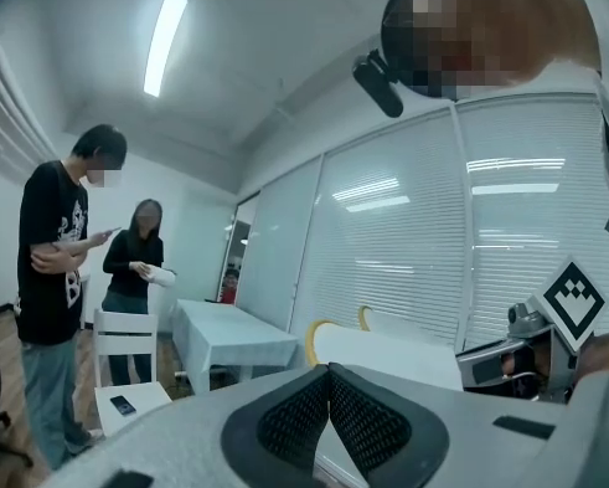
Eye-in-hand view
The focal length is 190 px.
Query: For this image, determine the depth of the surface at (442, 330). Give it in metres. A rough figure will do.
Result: 0.61 metres
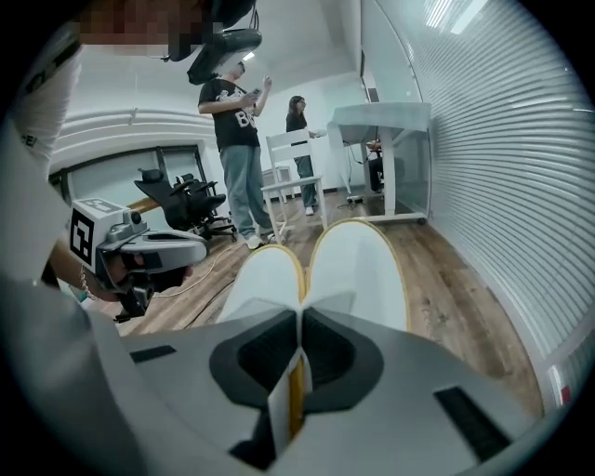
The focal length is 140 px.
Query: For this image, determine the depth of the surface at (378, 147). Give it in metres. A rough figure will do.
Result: 1.76 metres
